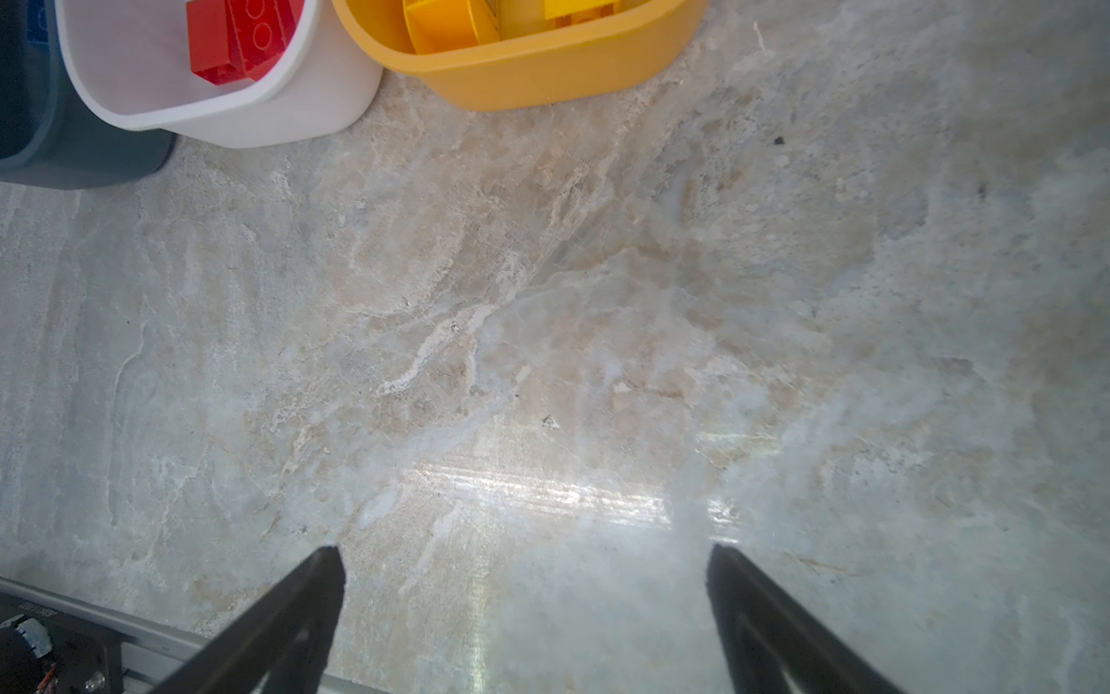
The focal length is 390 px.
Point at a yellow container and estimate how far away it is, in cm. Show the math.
Location: (545, 66)
Edge pixels: (370, 55), (677, 55)
Span in pixels = 677 - 370 = 307 px
Physical span ≈ 12.7 cm
Depth = focal length * physical span / span in pixels = 390 * 12.7 / 307 = 16.1 cm
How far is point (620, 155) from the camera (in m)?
0.195
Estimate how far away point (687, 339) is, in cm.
19.3
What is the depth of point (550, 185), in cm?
20.5
